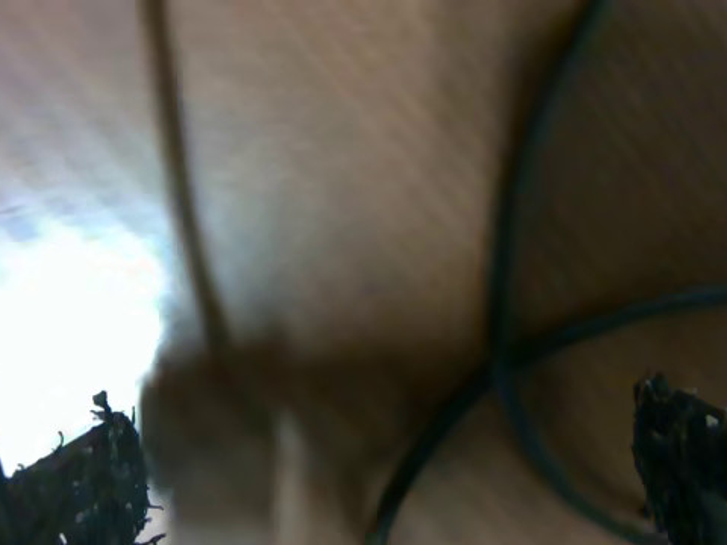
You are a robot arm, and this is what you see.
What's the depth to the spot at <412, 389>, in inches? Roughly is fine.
4 inches
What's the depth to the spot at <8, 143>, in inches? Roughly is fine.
4 inches
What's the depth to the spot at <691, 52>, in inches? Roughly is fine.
4 inches
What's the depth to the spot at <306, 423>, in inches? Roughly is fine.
4 inches
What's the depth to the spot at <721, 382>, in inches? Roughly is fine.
5 inches
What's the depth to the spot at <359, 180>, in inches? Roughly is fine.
4 inches
